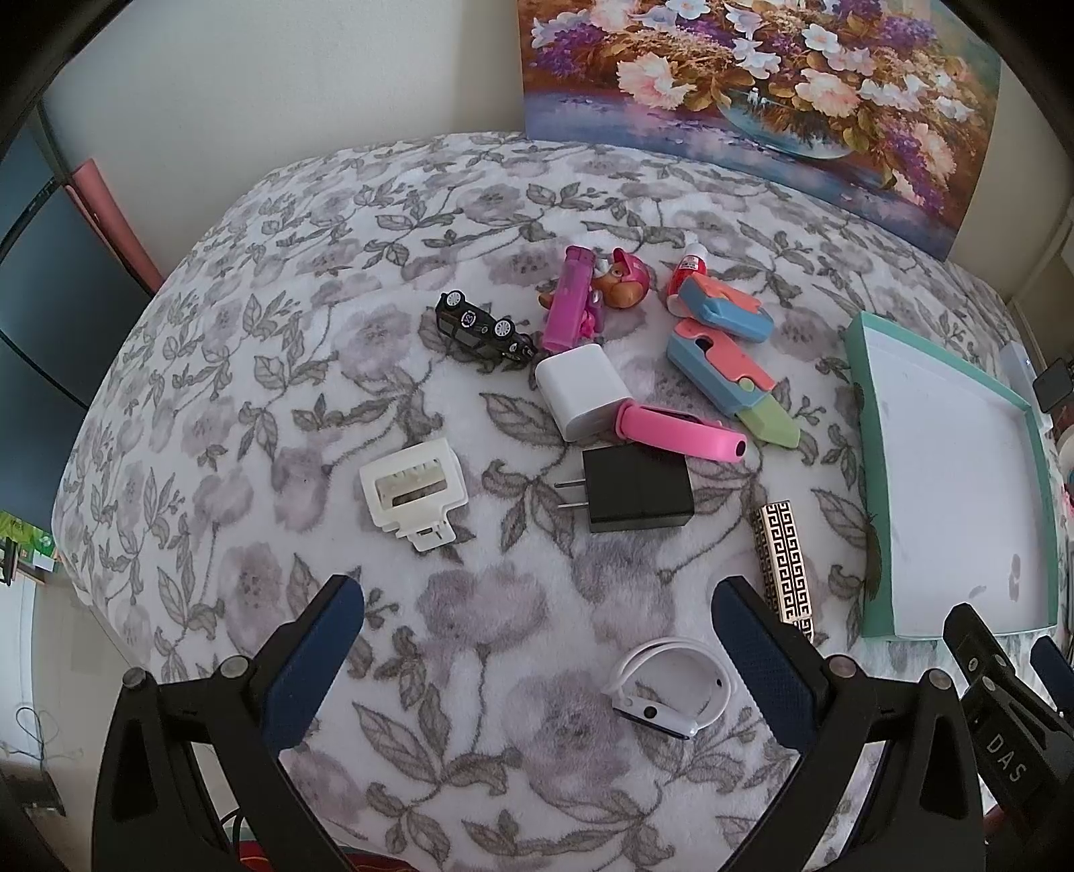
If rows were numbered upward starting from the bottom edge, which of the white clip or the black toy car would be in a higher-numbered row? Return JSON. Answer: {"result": "the black toy car"}
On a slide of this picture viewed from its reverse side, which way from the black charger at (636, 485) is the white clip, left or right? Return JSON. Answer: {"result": "right"}
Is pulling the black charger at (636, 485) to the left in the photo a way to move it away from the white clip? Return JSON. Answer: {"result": "no"}
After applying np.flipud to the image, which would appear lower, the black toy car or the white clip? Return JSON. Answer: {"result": "the black toy car"}
